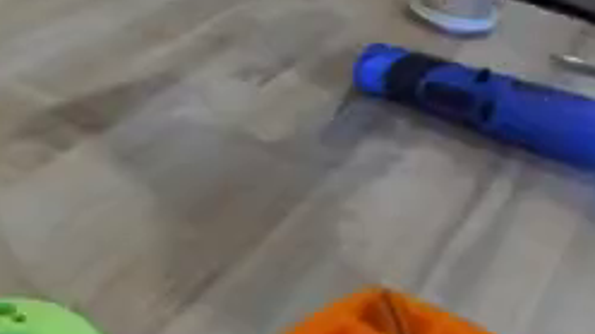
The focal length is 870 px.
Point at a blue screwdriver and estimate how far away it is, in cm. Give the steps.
Pixel: (577, 130)
Endpoints: (508, 144), (529, 82)
Span in the image = √((529 - 508)² + (144 - 82)²) = 65 px
Real span ≈ 4.4 cm
Distance from the camera = focal length × real span / span in the image = 870 × 4.4 / 65 = 58.9 cm
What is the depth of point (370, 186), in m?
0.560
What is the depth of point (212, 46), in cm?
69.8
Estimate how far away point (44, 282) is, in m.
0.443
